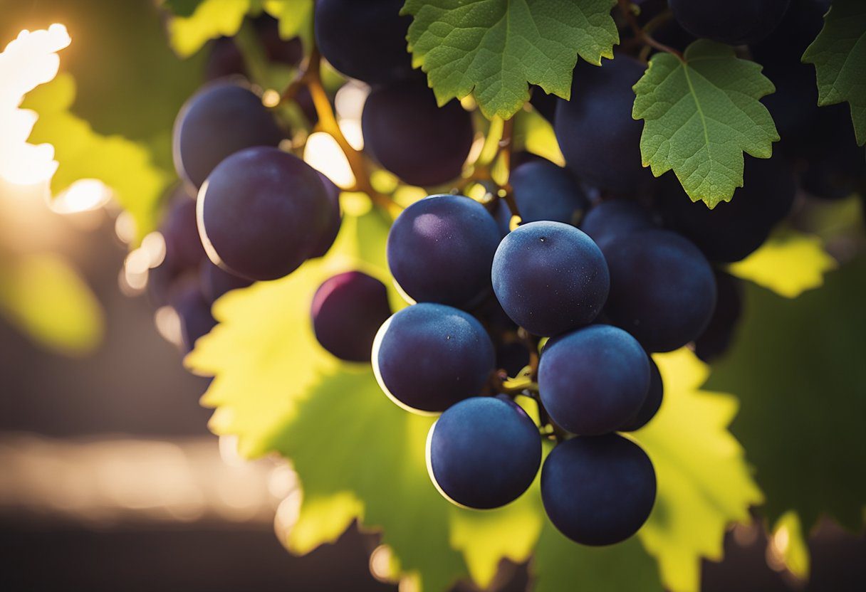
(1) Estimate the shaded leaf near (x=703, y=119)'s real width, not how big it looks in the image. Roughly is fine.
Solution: 1 in
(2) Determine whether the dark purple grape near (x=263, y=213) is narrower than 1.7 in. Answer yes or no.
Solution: yes
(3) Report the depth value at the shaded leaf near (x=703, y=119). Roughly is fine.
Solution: 7 in
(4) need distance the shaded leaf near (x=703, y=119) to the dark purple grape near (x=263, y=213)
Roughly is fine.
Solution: 3 in
